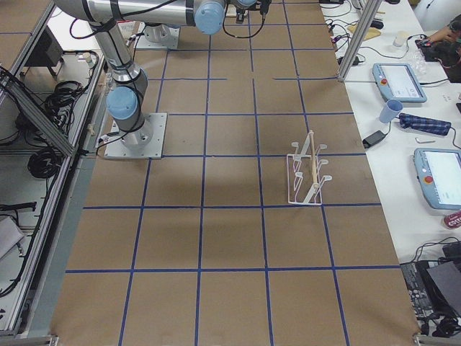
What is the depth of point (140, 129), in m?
1.14
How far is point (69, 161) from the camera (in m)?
1.95
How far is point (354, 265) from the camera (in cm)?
94.8
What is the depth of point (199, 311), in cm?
88.2
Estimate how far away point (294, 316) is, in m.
0.87
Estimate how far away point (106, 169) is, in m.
1.15
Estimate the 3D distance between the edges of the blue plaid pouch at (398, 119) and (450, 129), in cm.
24.1
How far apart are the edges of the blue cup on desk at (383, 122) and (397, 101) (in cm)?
12.1
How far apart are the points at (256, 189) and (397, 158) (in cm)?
71.7
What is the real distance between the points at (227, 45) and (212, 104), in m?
0.47
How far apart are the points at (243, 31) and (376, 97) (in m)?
0.87
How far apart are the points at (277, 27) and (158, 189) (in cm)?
124.9
